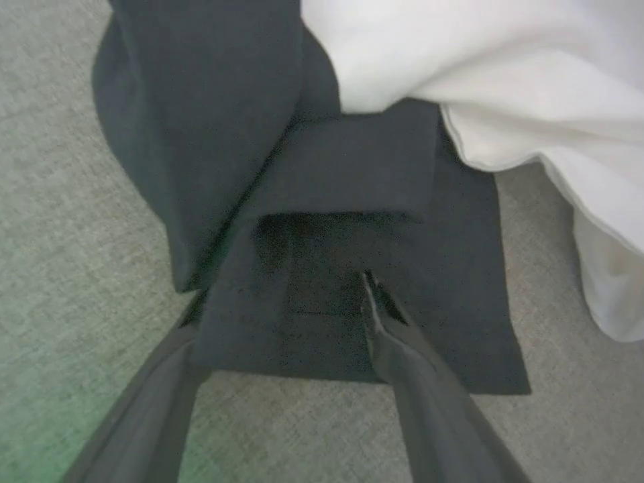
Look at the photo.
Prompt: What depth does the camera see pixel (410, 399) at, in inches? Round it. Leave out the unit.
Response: 3

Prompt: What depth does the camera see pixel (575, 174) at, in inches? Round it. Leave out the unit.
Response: 4

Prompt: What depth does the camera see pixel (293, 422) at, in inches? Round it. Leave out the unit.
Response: 4

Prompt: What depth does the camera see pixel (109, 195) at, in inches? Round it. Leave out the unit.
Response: 4

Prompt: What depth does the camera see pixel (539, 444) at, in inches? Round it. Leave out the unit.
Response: 4

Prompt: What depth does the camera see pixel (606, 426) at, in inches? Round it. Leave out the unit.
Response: 5

